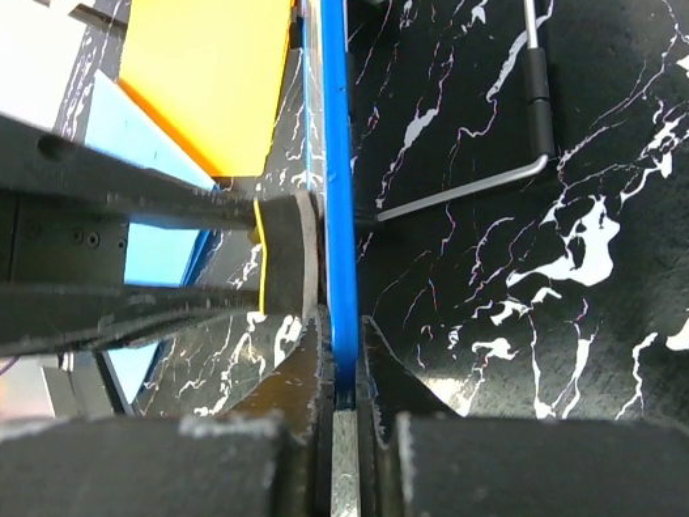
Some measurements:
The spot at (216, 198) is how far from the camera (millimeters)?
162 millimeters
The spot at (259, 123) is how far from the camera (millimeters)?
419 millimeters
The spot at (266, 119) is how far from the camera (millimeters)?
413 millimeters
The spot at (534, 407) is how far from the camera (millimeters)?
234 millimeters
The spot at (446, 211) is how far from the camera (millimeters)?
282 millimeters
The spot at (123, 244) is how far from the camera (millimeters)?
201 millimeters
